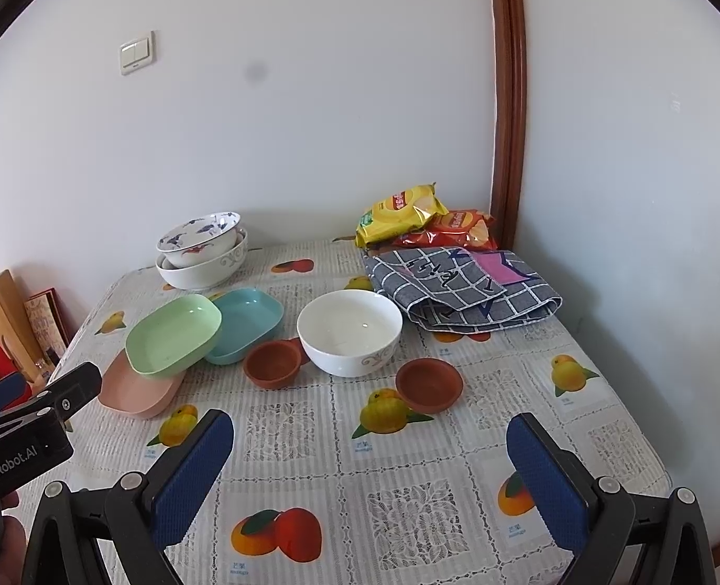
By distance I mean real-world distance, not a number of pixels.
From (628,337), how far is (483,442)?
1.168 feet

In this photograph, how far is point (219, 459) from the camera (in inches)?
3.56

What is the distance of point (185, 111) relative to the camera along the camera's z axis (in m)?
0.537

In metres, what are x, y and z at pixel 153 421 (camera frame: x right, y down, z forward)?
(-0.260, 0.153, 0.319)

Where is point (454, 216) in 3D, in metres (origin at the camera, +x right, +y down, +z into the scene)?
(0.185, -0.153, 0.614)

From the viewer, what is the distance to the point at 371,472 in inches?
10.59

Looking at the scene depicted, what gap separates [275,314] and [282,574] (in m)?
0.346

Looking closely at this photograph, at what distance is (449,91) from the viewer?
0.598 m

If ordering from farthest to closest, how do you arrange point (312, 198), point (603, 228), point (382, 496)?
point (312, 198)
point (603, 228)
point (382, 496)

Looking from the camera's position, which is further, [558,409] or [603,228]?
[603,228]

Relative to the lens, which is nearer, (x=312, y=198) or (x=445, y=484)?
(x=445, y=484)

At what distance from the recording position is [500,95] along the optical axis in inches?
23.14

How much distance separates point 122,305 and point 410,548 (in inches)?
26.14

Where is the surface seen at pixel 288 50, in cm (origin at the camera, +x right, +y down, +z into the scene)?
(-14.8, -49.7, 51.2)

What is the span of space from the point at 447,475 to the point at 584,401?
199 millimetres

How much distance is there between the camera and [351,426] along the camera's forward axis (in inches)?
12.47

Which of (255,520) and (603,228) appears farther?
(603,228)

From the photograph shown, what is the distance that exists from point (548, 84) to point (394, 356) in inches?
24.48

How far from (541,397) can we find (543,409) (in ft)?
0.060

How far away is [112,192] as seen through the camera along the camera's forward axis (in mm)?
581

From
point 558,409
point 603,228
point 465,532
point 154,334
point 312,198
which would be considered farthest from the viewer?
point 312,198

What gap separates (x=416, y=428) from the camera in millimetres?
307

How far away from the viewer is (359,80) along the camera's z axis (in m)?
0.569
